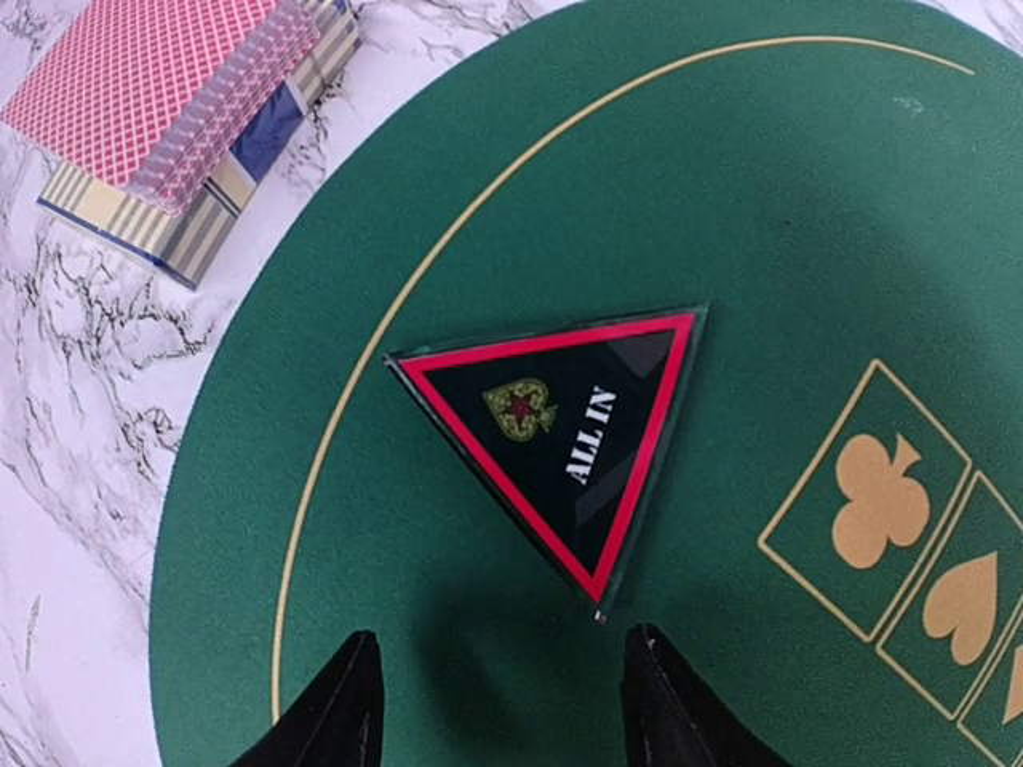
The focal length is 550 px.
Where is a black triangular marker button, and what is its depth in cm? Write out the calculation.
Position in the image: (560, 419)
Opposite edges: (545, 334), (586, 593)
Size in pixels = √((586 − 545)² + (593 − 334)²) = 262 px
True size ≈ 5.2 cm
Distance = focal length × true size ÷ size in pixels = 550 × 5.2 ÷ 262 = 10.9 cm
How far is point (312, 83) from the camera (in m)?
0.133
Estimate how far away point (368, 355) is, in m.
0.121
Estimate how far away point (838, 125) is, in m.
0.128
